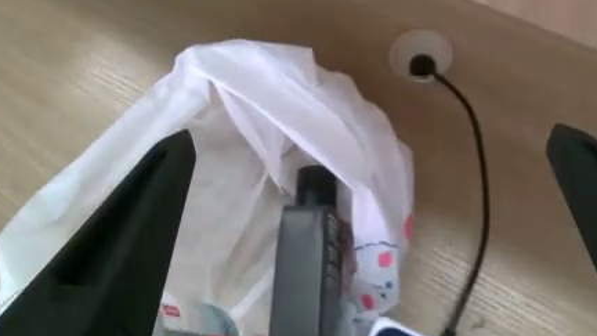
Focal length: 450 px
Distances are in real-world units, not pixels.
The segment joining the point at (502, 329) and the point at (456, 293) has a length of 40mm.
For the point at (545, 3) versus the point at (307, 317), closer to the camera is the point at (307, 317).
The point at (411, 49) has a depth from the camera of 452mm.
The camera sees the point at (502, 329) at a depth of 323mm.
Looking at the point at (13, 14) and the point at (456, 293), the one further back is the point at (13, 14).
The camera is separated from the point at (173, 310) by 247mm.
The distance from the point at (545, 3) to the point at (307, 317) is 353mm.
